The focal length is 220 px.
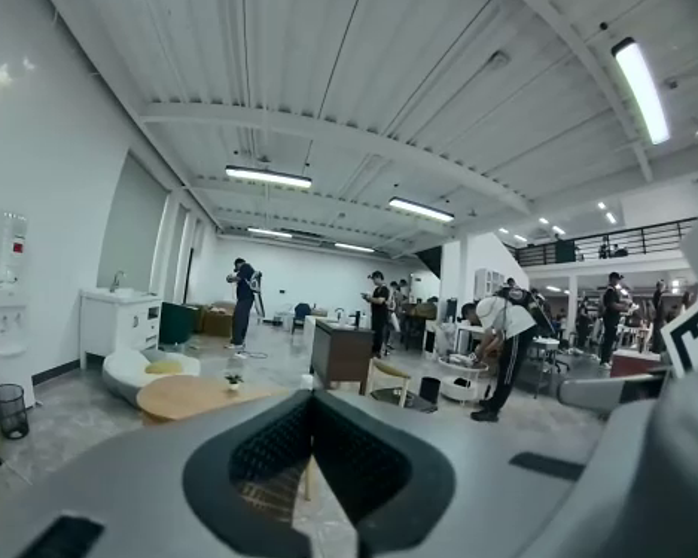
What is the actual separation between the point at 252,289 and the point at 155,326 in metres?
1.580

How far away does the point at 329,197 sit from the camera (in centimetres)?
402.6

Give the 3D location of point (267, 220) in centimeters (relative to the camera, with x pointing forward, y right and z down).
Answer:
(462.9, -177.4, -129.5)

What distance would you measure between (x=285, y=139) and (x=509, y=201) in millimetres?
3289

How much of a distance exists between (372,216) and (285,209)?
185.6 cm

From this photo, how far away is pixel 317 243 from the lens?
5119 mm

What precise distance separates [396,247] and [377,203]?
5.249ft

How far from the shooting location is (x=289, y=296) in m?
4.915

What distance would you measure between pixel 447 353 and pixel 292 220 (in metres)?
4.364

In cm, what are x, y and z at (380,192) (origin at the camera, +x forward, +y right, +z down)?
(373.8, 55.6, -146.9)

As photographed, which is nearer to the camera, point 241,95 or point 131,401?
point 131,401

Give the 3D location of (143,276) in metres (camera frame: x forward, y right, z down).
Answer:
(2.590, -3.123, -0.056)

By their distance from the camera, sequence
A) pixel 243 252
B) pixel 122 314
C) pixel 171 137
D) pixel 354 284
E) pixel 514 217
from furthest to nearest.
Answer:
pixel 354 284 → pixel 243 252 → pixel 514 217 → pixel 171 137 → pixel 122 314

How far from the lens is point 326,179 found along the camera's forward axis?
3401 mm

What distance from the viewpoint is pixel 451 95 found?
5.423ft

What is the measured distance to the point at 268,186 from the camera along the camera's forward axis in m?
3.683

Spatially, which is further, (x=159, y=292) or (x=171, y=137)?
(x=159, y=292)

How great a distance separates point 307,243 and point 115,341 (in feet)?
13.558

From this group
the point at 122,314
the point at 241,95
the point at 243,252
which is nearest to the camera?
the point at 122,314

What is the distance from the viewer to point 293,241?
16.378 ft

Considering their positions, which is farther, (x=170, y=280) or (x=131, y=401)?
(x=170, y=280)

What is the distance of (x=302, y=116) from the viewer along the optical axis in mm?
2023

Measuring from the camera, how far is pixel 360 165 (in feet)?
9.753
